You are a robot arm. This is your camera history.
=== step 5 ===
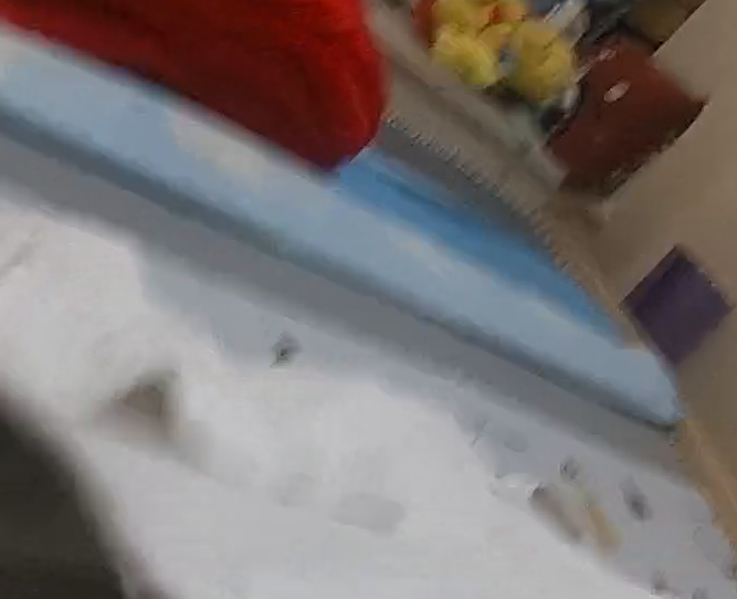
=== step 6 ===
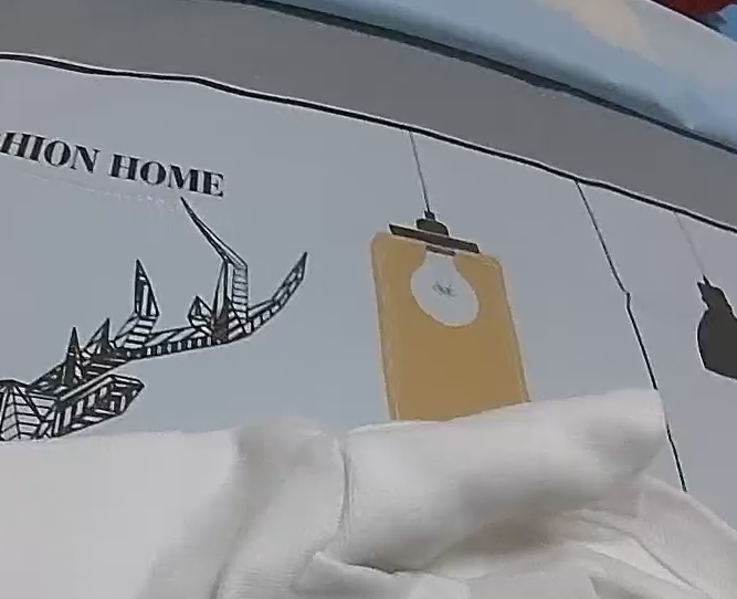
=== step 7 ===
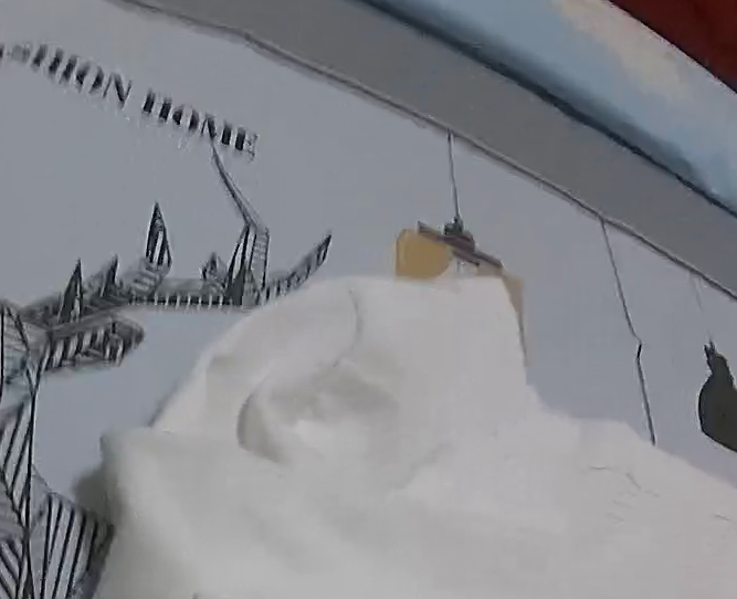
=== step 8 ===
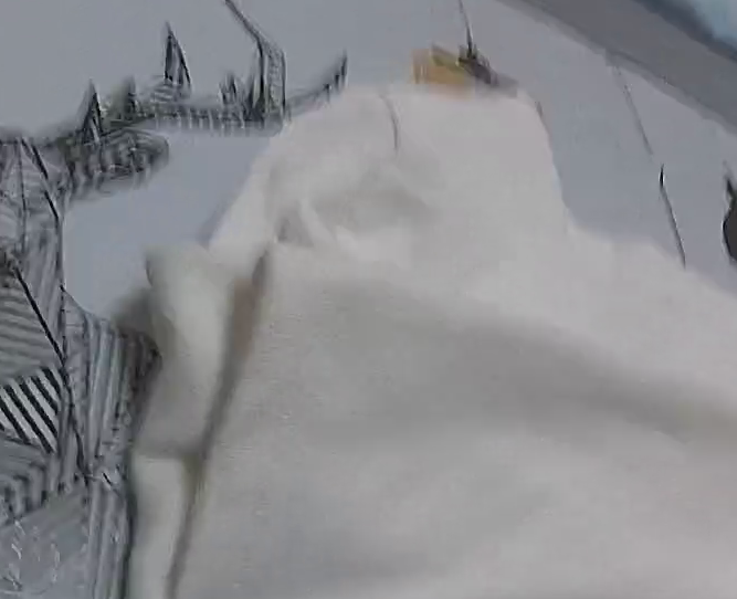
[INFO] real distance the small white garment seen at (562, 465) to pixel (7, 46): 7.6 inches
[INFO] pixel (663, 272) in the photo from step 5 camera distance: 70.6 inches
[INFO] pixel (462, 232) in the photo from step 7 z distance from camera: 13.6 inches
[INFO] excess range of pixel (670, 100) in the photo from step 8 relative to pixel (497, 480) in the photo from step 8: 8.6 inches
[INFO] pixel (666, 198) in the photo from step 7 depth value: 19.1 inches
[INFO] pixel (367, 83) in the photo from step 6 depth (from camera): 16.6 inches
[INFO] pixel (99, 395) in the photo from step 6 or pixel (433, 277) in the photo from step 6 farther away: pixel (433, 277) in the photo from step 6
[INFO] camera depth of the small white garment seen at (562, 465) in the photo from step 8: 8.0 inches
